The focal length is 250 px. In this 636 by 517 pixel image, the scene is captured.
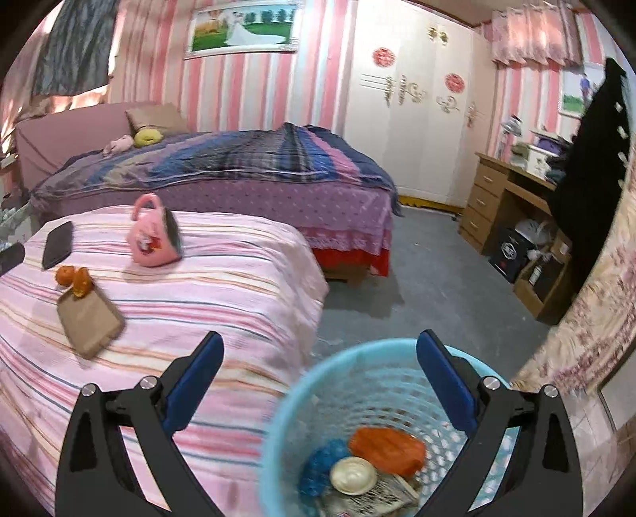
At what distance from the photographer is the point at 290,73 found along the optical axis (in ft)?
6.85

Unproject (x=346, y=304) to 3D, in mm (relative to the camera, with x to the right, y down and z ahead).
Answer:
(115, 184, 1018)

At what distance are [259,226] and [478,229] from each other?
1.84 meters

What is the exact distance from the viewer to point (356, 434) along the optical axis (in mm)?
290

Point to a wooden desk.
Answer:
(509, 194)

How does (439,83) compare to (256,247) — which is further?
(439,83)

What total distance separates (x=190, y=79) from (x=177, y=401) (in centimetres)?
321.7

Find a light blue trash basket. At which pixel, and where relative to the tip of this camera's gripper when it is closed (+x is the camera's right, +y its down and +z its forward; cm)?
[373,357], offset (5.3, 5.8, 9.4)

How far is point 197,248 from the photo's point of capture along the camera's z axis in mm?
337

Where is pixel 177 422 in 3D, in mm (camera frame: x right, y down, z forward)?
(-47, 54, 58)

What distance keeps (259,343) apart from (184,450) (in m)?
0.13

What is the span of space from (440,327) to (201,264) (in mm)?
984

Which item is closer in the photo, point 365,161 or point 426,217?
point 365,161

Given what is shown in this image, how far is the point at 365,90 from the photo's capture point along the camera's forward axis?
5.716 feet

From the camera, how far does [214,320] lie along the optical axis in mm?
229

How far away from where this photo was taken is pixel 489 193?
4.876 ft

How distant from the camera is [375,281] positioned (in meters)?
1.19

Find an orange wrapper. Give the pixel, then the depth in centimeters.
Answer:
(388, 445), 26.0 centimeters

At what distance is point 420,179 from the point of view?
219.3 cm

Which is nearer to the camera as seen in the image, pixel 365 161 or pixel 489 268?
pixel 365 161
